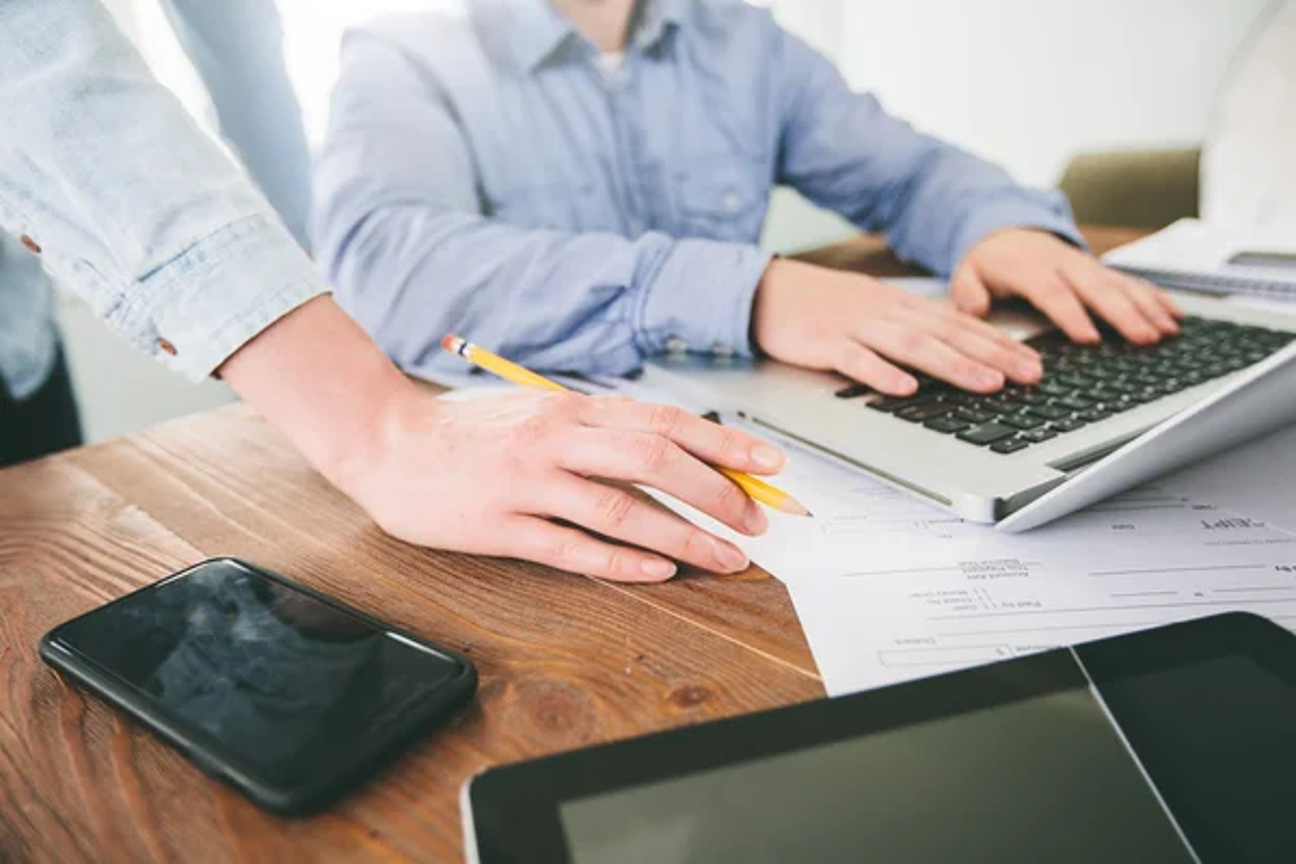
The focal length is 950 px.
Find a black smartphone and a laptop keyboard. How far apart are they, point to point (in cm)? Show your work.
Black smartphone: at (262, 679), depth ≈ 29.6 cm
Laptop keyboard: at (1083, 383), depth ≈ 47.5 cm
Offset across the image ≈ 35.1 cm
Depth offset = 47.5 − 29.6 = 17.9 cm
Total distance = √(offset across the image² + depth offset²) = √(35.1² + 17.9²) = 39.4 cm
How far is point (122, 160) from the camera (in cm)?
39.8
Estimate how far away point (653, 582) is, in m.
0.36
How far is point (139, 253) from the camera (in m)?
0.41
